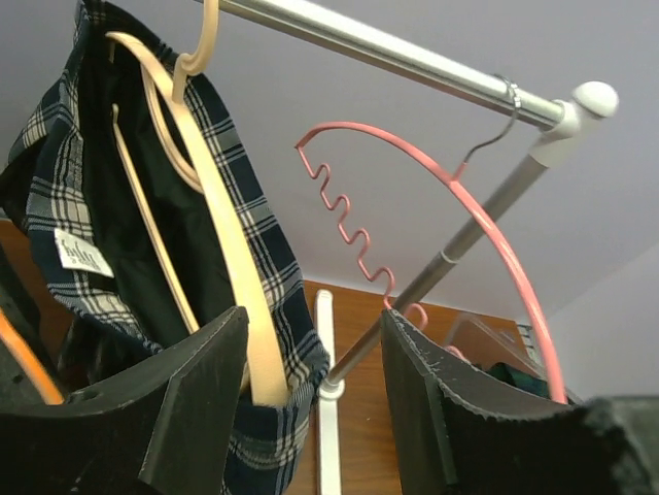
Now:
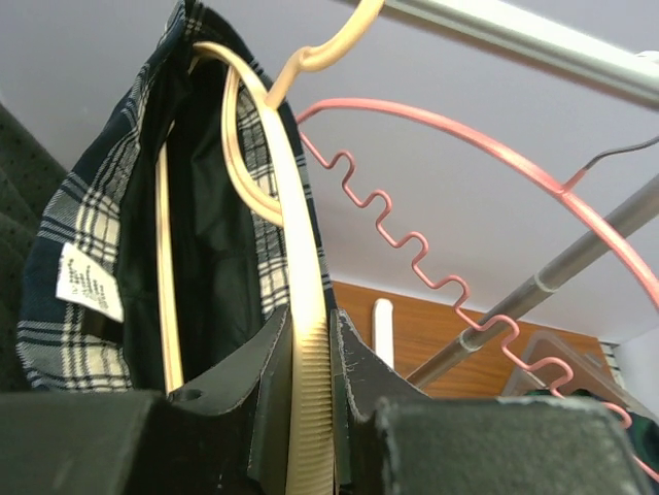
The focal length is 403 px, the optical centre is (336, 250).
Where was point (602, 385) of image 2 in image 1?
[517, 359]
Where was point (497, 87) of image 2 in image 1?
[414, 97]
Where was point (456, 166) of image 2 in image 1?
[383, 166]
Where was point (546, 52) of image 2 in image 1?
[418, 70]
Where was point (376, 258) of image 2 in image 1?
[316, 252]
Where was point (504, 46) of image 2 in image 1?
[388, 66]
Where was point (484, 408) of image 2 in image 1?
on the gripper
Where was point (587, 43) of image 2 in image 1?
[447, 66]
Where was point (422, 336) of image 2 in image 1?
[360, 323]
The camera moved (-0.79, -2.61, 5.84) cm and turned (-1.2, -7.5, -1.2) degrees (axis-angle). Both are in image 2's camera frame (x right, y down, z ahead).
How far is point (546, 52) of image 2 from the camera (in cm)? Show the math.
In image 1: (418, 70)
Lens distortion: small
With the camera's turn undone = (418, 70) rotated by (1.2, 7.5, 1.2) degrees = (480, 55)
Disparity in x = 480 - 546 = -66 px
Pixels from centre = 480 - 336 = 144 px
Depth = (focal length * move right - pixels from centre * move ahead) / disparity = (403 * (-0.79) - 144 * 5.84) / (-66) = (-318.37 - 840.96) / (-66) = -1159.33 / (-66) = 17.6 cm
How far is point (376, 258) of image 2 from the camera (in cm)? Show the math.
In image 1: (316, 252)
Lens distortion: small
With the camera's turn undone = (316, 252) rotated by (1.2, 7.5, 1.2) degrees = (369, 244)
Disparity in y = 244 - 258 = -14 px
Pixels from centre = 244 - 250 = -6 px
Depth = (focal length * move down - pixels from centre * move ahead) / disparity = (403 * (-2.61) - (-6) * 5.84) / (-14) = (-1051.83 - (-35.04)) / (-14) = -1016.79 / (-14) = 72.6 cm
